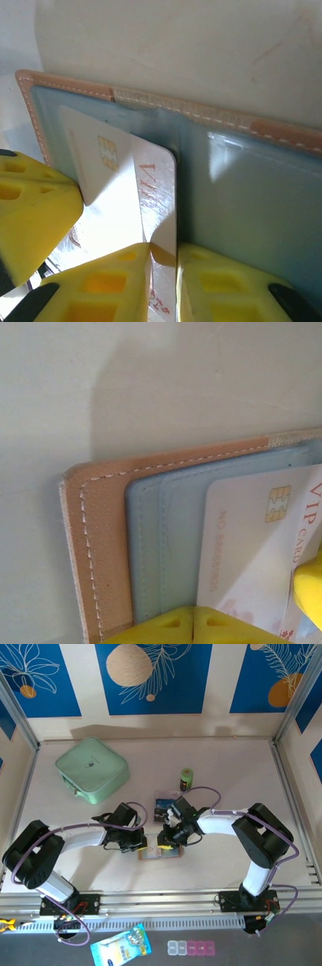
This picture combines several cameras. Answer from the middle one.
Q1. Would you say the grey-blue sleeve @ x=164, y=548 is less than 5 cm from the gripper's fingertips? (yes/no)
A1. Yes

